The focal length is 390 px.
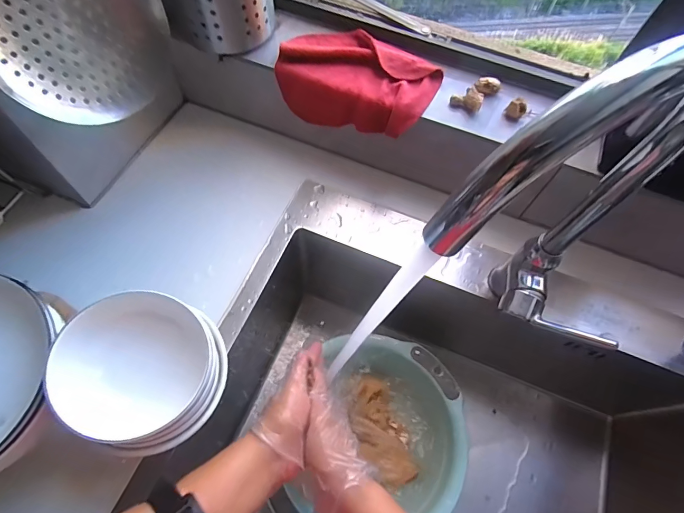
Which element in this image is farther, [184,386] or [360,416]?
[360,416]

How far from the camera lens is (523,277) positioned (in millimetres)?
416

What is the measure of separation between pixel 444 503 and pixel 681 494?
10.66 inches

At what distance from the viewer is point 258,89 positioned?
54.6 cm

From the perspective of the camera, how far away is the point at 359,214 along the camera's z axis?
0.522 metres

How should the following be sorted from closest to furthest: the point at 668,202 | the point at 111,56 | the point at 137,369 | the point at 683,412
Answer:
the point at 137,369
the point at 111,56
the point at 668,202
the point at 683,412

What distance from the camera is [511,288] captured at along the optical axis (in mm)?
419

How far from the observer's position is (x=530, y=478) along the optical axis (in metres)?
0.576

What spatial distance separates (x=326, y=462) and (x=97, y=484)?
0.244 metres

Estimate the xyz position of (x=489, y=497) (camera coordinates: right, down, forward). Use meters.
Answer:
(0.215, 0.352, 0.561)

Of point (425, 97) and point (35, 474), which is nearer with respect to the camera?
point (35, 474)

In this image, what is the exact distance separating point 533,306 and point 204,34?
0.488 m

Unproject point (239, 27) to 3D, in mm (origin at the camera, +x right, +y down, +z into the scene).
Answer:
(-122, -273, 459)

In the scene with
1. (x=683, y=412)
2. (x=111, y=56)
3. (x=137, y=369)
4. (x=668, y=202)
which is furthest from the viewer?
(x=683, y=412)

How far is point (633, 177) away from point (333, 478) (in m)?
0.342

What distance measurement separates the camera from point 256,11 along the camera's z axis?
1.484ft

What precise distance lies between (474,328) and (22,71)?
73.6cm

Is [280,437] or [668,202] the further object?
[668,202]

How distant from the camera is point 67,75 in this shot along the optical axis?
0.379 metres

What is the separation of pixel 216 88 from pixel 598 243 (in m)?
0.554

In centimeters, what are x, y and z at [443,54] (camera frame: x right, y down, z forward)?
(13.4, -26.6, 50.8)

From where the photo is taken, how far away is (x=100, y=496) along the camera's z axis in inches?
15.42

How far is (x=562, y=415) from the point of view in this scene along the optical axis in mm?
626
